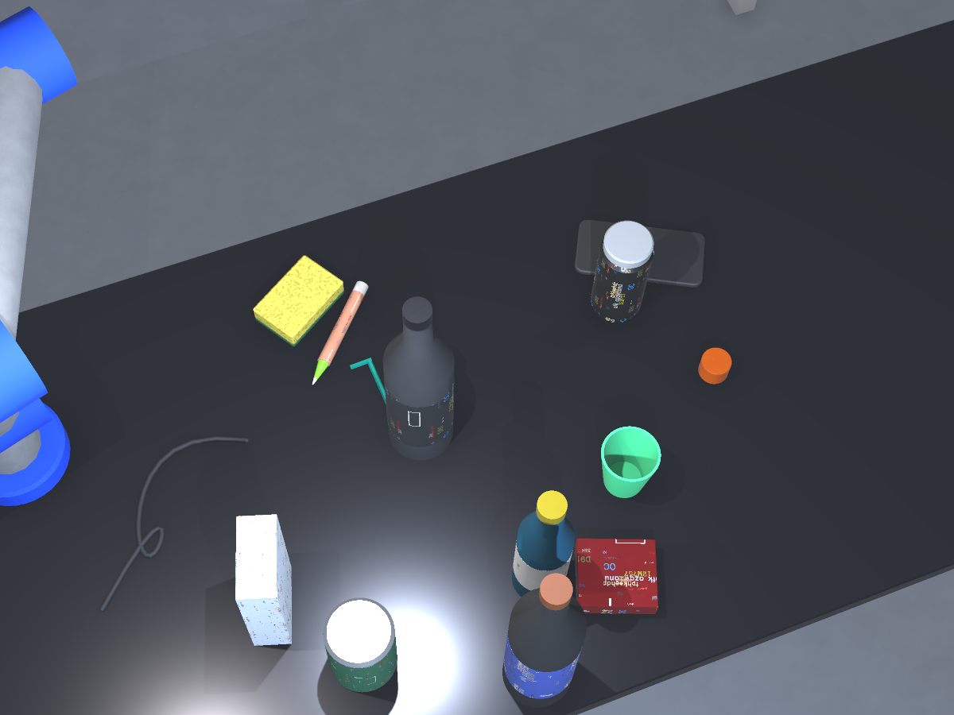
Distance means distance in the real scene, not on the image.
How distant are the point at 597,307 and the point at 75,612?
69.8 centimetres

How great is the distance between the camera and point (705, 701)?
7.572ft

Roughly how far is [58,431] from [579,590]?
0.62 m

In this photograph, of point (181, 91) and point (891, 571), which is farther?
point (181, 91)

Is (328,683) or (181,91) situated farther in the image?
(181,91)

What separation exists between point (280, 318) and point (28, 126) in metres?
0.39

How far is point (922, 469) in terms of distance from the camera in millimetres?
1758

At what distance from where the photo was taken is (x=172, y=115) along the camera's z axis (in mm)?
2762

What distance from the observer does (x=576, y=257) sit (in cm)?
186.5

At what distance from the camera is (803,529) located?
172.2 centimetres

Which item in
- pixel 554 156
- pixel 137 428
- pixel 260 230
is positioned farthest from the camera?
pixel 260 230

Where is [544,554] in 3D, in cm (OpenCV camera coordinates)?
(6.9, 20.1, 154.2)

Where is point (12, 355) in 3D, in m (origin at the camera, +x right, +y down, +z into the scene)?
(-0.416, -0.002, 1.350)

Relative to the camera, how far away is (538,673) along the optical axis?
1.50 meters

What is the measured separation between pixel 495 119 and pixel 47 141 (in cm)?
81.5

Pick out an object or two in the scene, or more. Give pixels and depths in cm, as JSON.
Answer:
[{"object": "cylinder", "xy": [715, 365], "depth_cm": 178.1}, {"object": "bottle", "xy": [419, 385], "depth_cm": 157.5}]

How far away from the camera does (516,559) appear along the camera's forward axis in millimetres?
1608

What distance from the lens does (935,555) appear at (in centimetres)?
171.2
